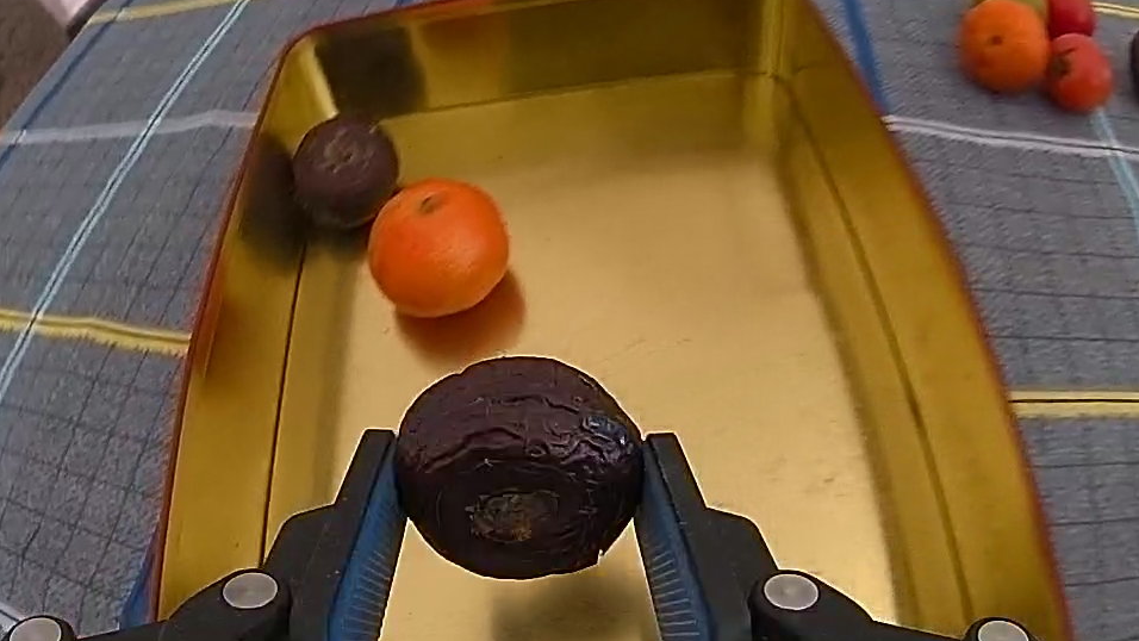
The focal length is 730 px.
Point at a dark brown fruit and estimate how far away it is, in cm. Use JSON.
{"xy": [515, 466], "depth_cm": 10.3}
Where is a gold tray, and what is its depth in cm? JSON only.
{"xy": [727, 241], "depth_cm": 21.8}
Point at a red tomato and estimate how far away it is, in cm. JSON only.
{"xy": [1078, 79], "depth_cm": 21.4}
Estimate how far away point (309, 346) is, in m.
0.217
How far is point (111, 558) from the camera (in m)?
0.183
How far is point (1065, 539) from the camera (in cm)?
14.2
